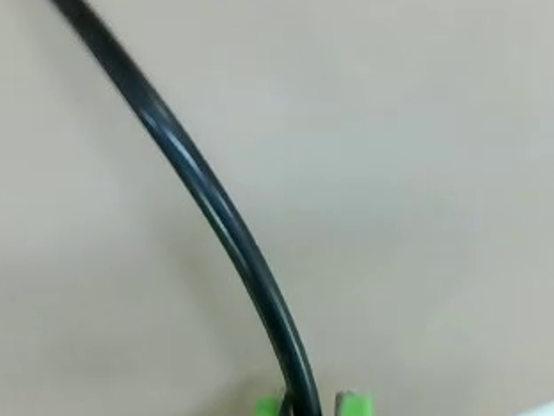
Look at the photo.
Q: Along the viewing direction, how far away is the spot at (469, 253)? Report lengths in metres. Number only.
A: 0.191
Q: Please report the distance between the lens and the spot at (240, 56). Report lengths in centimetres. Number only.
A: 17.9
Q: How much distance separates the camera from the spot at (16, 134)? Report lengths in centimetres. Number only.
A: 16.8
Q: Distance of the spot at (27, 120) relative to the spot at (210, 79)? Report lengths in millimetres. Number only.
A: 52
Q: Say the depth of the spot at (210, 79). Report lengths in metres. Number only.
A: 0.178
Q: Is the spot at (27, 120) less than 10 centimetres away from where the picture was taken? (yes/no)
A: no
